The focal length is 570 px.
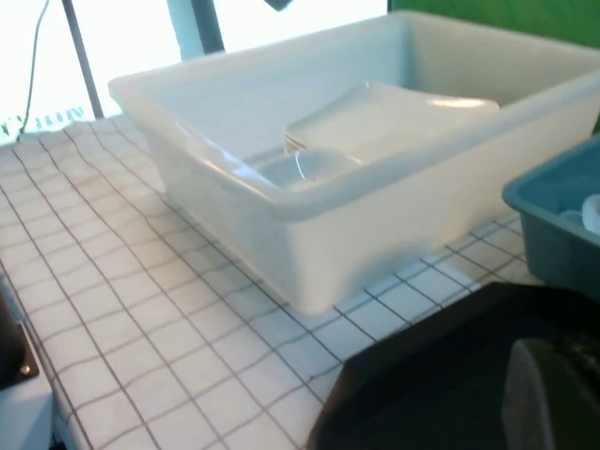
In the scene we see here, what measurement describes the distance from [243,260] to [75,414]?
0.223 metres

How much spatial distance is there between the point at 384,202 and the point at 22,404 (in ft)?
1.147

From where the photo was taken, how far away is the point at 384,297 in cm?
55.7

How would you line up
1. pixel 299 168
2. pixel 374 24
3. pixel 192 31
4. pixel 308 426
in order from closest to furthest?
pixel 308 426 < pixel 299 168 < pixel 374 24 < pixel 192 31

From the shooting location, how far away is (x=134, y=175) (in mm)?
833

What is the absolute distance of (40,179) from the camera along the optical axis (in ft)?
2.779

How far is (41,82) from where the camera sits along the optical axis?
1.056m

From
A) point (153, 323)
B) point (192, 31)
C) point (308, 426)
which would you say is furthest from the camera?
point (192, 31)

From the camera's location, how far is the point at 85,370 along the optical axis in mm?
508

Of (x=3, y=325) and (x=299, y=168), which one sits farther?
(x=299, y=168)

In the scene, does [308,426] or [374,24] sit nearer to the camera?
[308,426]

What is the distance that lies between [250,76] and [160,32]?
399 millimetres

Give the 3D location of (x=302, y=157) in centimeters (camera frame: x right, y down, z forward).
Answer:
(0.3, -7.9, 67.0)

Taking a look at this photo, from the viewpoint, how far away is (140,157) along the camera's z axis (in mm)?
888

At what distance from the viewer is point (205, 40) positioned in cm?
105.0

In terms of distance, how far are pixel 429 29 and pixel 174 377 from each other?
642 mm

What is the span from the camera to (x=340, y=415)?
1.407 ft

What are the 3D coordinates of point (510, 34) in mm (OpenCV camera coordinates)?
(283, -257, 753)

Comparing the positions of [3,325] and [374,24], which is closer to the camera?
[3,325]

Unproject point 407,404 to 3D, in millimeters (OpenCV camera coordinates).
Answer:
(86, 143, 445)

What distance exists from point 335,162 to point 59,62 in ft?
2.133

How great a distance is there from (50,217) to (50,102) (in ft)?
1.368

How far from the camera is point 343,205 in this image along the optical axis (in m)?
0.471
